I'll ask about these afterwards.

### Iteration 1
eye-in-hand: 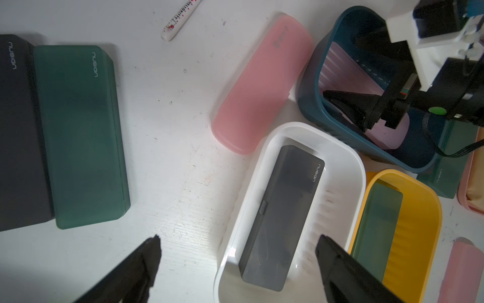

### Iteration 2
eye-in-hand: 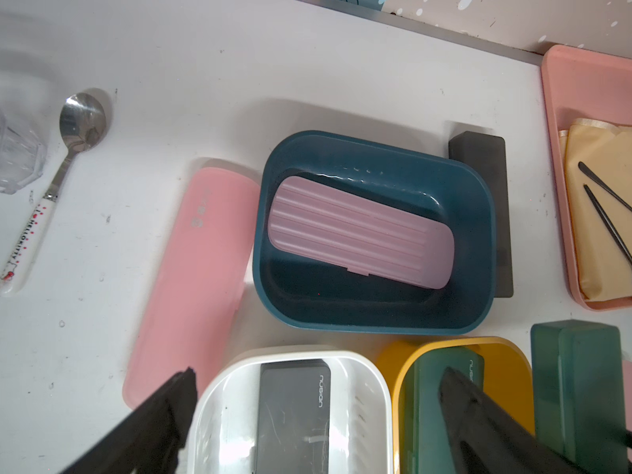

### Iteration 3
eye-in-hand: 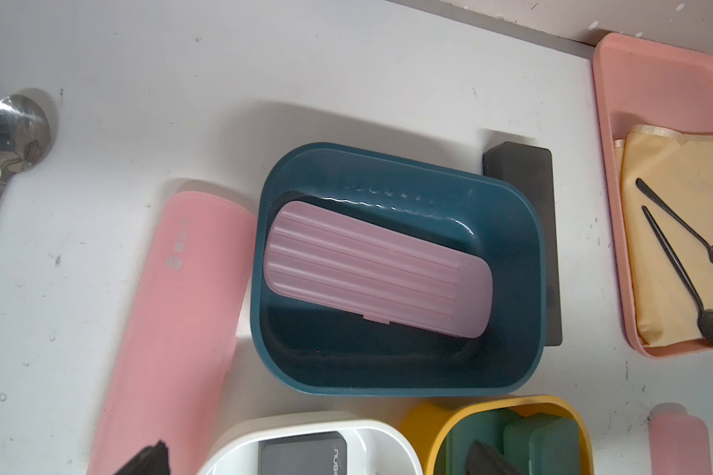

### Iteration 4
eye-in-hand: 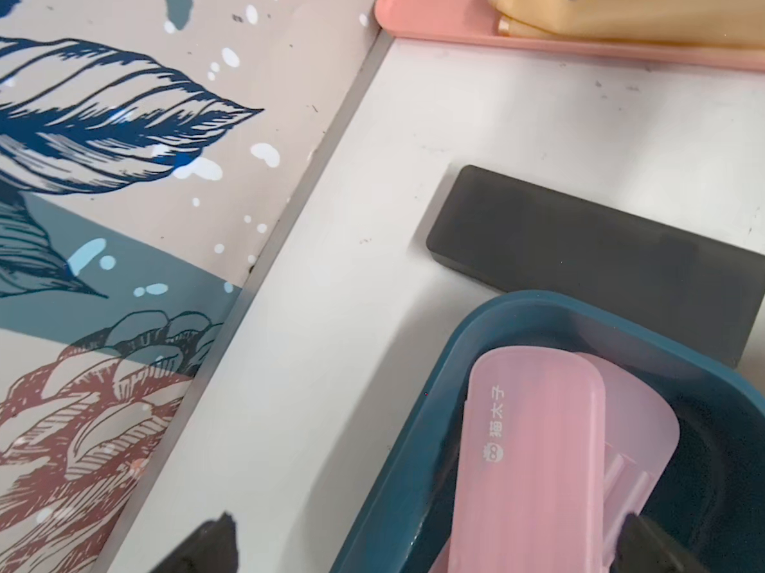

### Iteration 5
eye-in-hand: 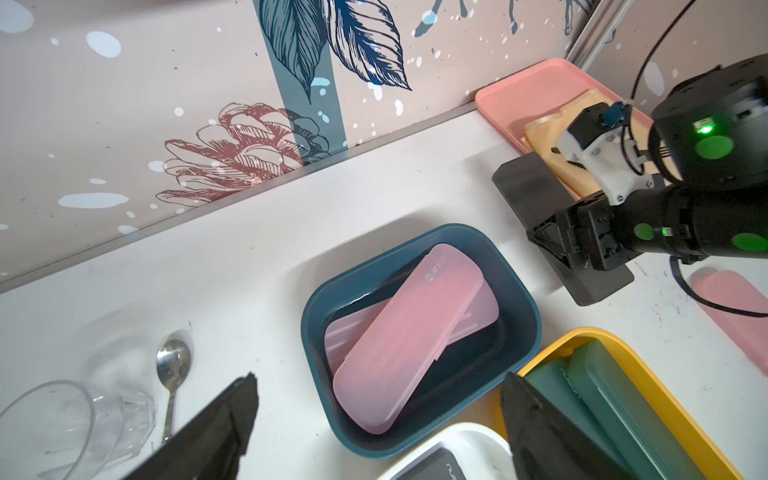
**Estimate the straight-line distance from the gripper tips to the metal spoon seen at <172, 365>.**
The metal spoon seen at <172, 365> lies roughly 12.7 in from the fingertips.

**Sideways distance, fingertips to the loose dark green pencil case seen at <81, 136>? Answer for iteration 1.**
With respect to the gripper tips, the lateral displacement of the loose dark green pencil case seen at <81, 136> is 7.2 in left.

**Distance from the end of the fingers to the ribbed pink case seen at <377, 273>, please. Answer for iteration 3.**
The gap between the jaw tips and the ribbed pink case seen at <377, 273> is about 7.4 in.

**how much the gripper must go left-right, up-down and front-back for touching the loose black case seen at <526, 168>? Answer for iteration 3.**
Expressed in the hand's own frame, the displacement to the loose black case seen at <526, 168> is 8.6 in right, 1.2 in up and 11.3 in forward.

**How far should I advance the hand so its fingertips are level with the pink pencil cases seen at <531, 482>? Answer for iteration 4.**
Depth-wise, along the approach, the pink pencil cases seen at <531, 482> lies in front of the fingers by 3.9 in.

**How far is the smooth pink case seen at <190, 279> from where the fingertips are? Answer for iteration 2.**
The smooth pink case seen at <190, 279> sits 7.8 in from the gripper's fingertips.

